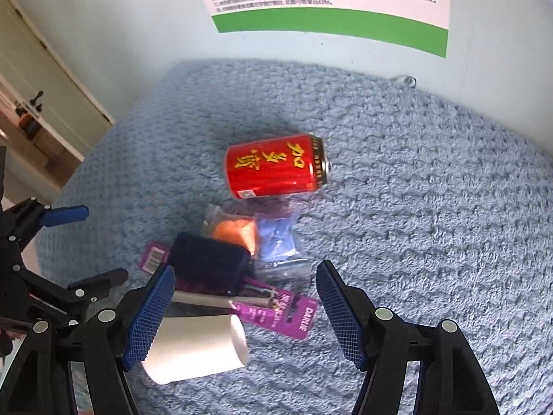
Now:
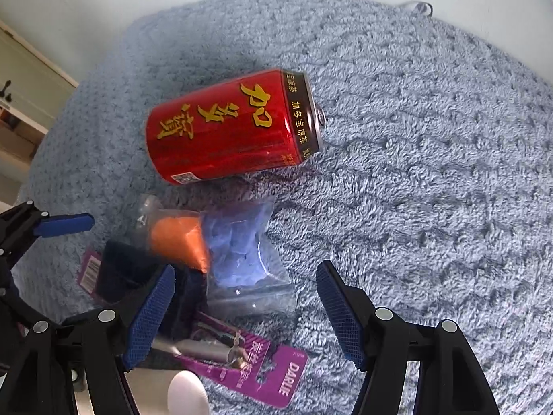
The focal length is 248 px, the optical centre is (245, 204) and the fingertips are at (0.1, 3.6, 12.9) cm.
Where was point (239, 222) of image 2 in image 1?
[280, 220]
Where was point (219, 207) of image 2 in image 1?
[266, 213]
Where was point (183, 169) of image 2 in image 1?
[248, 187]
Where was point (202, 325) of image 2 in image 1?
[248, 286]
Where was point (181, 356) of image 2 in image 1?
[234, 306]
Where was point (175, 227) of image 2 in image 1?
[234, 225]
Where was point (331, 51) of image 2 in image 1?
[338, 119]
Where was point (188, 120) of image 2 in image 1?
[256, 158]
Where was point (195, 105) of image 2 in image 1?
[260, 150]
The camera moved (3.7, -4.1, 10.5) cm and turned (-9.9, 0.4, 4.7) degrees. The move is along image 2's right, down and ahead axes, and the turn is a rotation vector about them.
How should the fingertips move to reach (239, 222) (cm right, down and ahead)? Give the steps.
Same point in image 1: (280, 220)
Lens distortion: small
Without the rotation = (280, 220) rotated by (9.9, -0.4, -4.7) degrees = (278, 174)
Parallax in y = 174 − 222 = -48 px
Pixels from centre = 174 − 204 = -30 px
Depth = (focal length × move down − pixels from centre × move ahead) / parallax = (248 × (-4.1) − (-30) × 10.5) / (-48) = (-1016.8 − (-315)) / (-48) = -701.8 / (-48) = 14.6 cm
Right of the camera = (x − centre x) × depth / focal length = (239 − 245) × 14.6 / 248 = -0.4 cm
Down from the camera = (y − centre y) × depth / focal length = (222 − 204) × 14.6 / 248 = 1.1 cm
From the fingertips = (right, down, depth) − fingertips = (-0.4, 1.1, 14.6) − (0.1, 3.6, 12.9) = (-0.5, -2.5, 1.7) cm
Between the fingers? no
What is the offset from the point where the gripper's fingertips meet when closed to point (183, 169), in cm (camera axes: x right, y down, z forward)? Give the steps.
Same point in image 1: (248, 187)
Lens distortion: small
Without the rotation = (248, 187) rotated by (9.9, -0.4, -4.7) degrees = (243, 143)
Parallax in x = 243 − 183 = 60 px
Pixels from centre = 243 − 245 = -2 px
Depth = (focal length × move right − pixels from centre × move ahead) / parallax = (248 × 3.7 − (-2) × 10.5) / 60 = (917.6 − (-21)) / 60 = 938.6 / 60 = 15.6 cm
Right of the camera = (x − centre x) × depth / focal length = (183 − 245) × 15.6 / 248 = -3.9 cm
Down from the camera = (y − centre y) × depth / focal length = (169 − 204) × 15.6 / 248 = -2.2 cm
From the fingertips = (right, down, depth) − fingertips = (-3.9, -2.2, 15.6) − (0.1, 3.6, 12.9) = (-4.0, -5.8, 2.7) cm
Between the fingers? no
